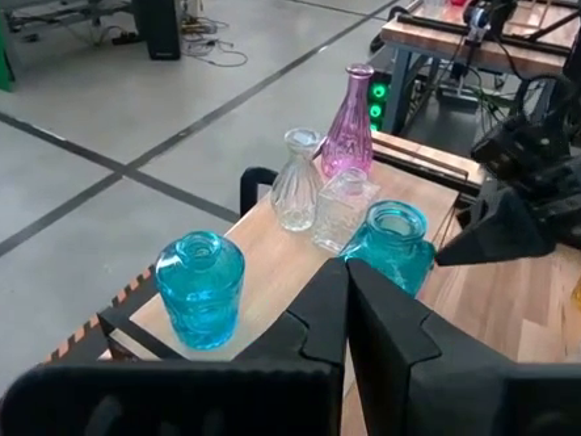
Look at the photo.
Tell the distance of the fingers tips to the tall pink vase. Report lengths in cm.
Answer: 44.6
